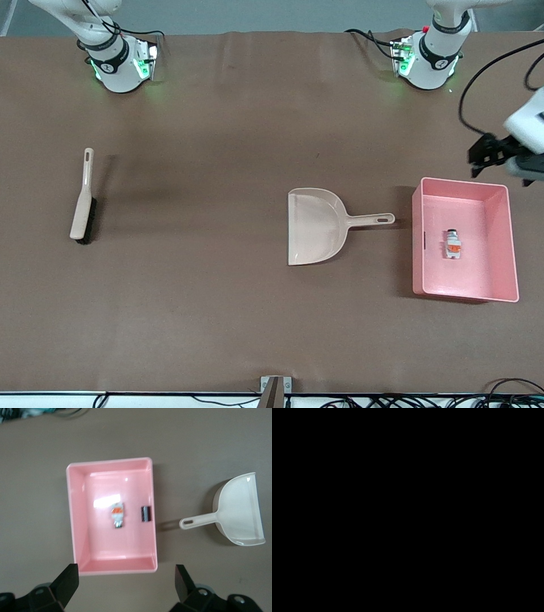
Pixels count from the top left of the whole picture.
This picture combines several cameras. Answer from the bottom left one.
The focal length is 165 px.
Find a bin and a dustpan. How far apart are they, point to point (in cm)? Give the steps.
Bin: pixel (80, 535), depth ~ 51.8 cm
Dustpan: pixel (238, 510), depth ~ 54.2 cm
Difference across the image ~ 51.9 cm
Depth difference = 54.2 - 51.8 = 2.4 cm
Distance = sqrt(difference across the image**2 + depth difference**2) = sqrt(51.9**2 + 2.4**2) = 52.0 cm
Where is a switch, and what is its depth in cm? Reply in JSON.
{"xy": [117, 516], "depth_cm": 56.1}
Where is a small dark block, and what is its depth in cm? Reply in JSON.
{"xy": [146, 514], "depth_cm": 54.2}
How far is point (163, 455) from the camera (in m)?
0.55
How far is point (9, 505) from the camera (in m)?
0.58
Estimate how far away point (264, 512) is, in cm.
54.2
